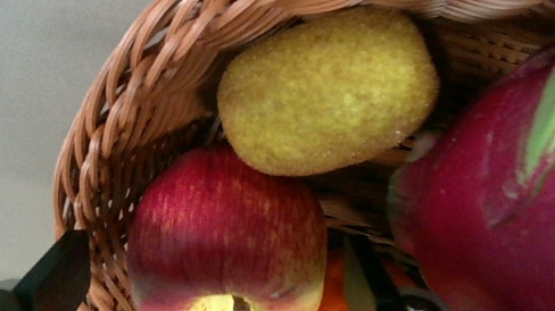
From where the picture was taken, the wicker basket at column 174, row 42 is about 0.118 metres away.
The red-and-yellow apple lies roughly 0.034 metres from the fingertips.
Right now, the rough yellow-green fruit is 0.085 metres from the gripper tips.
The up/down offset of the wicker basket from the tool axis, in the gripper frame, is 0.080 metres up.
The lateral offset of the wicker basket from the gripper fingertips is 0.008 metres to the left.
